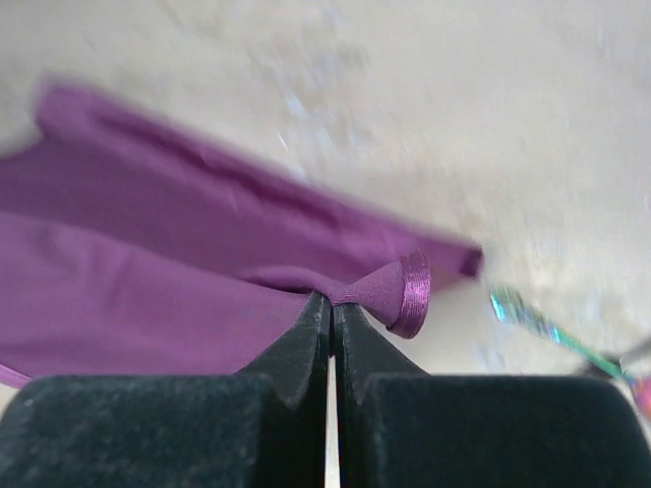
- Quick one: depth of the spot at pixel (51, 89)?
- Around 49.3 centimeters.
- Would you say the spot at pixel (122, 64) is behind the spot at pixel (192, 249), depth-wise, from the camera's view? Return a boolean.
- True
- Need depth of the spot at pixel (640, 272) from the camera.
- 37.4 centimeters.
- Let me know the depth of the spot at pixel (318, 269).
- Roughly 38.0 centimeters from the viewpoint.
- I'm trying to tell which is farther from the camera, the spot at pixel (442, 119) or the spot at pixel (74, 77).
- The spot at pixel (74, 77) is further away.
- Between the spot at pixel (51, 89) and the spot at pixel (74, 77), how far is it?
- Around 2.8 centimeters.
